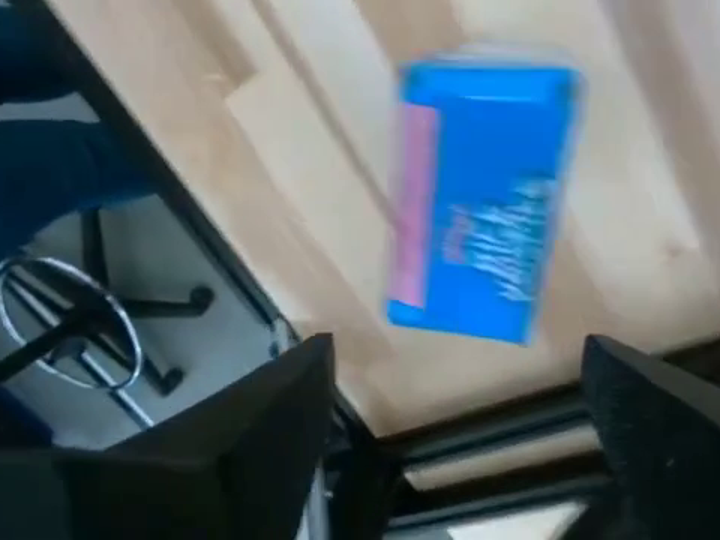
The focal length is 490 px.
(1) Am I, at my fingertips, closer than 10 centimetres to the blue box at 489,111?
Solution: yes
